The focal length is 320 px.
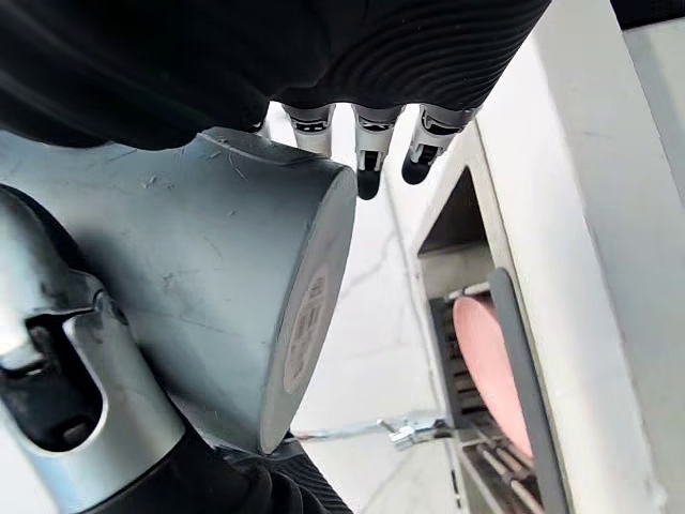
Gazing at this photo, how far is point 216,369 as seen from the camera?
0.086m

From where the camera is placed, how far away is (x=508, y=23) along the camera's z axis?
0.061 meters

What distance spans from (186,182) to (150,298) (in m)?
0.030

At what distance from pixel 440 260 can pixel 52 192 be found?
0.498 metres

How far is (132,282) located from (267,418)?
0.052 m

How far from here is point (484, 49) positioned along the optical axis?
0.067 meters

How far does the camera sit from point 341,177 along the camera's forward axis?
93 millimetres

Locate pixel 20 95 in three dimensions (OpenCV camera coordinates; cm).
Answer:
(-3.8, -2.1, 3.8)

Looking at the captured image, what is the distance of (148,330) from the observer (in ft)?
0.280

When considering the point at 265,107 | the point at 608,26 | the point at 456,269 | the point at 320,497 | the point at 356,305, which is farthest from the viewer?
the point at 356,305

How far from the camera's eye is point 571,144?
5.11 inches

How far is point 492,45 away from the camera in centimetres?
6.6

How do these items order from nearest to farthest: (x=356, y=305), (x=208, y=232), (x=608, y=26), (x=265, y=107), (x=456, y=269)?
(x=265, y=107), (x=208, y=232), (x=608, y=26), (x=456, y=269), (x=356, y=305)

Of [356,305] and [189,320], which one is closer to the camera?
[189,320]

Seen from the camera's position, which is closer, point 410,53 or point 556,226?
point 410,53

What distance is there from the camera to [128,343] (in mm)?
74

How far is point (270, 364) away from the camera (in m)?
0.083

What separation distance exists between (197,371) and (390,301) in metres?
0.617

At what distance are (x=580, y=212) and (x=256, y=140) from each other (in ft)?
0.402

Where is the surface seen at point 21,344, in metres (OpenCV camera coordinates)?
(-0.061, 0.015, 0.062)

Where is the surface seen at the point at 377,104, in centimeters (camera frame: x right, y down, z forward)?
(1.1, -4.4, 8.5)

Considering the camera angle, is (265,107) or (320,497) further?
(320,497)

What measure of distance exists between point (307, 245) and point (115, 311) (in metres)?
0.047
